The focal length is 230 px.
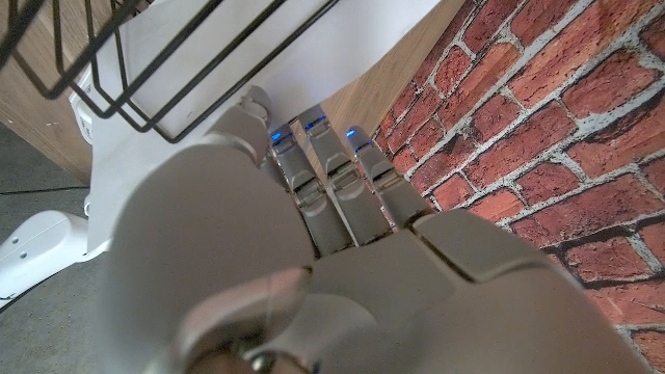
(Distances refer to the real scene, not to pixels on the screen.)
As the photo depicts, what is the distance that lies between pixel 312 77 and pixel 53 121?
0.398m

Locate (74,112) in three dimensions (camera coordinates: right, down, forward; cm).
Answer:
(-34.1, -9.9, 31.4)

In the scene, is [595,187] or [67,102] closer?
[67,102]

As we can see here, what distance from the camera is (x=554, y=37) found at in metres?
0.364

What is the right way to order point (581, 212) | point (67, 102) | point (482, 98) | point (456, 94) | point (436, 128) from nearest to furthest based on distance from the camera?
point (67, 102) → point (581, 212) → point (482, 98) → point (456, 94) → point (436, 128)

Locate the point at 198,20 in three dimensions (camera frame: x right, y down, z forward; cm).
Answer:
(-5.9, -7.3, 10.7)

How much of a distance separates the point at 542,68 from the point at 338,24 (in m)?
0.446

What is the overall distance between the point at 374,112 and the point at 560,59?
15.13 inches

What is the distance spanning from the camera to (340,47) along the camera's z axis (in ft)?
0.425

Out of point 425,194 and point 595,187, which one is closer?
point 595,187

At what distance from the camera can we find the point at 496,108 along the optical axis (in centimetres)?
45.1

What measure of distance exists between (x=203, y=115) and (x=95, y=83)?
9.5 centimetres

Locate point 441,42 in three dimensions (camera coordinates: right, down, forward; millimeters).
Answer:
(253, -308, 518)

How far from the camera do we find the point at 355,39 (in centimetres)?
12.8

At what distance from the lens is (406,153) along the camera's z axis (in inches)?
26.11

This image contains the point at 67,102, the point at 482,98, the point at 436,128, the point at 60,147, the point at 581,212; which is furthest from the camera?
the point at 436,128

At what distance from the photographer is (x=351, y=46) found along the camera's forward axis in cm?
12.9

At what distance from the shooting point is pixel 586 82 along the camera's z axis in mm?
349

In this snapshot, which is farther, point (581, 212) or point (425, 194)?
point (425, 194)

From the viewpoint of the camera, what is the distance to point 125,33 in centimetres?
21.3

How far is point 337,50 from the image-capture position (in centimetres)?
13.0

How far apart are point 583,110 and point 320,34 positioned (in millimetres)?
461

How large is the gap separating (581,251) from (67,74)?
64.3 centimetres
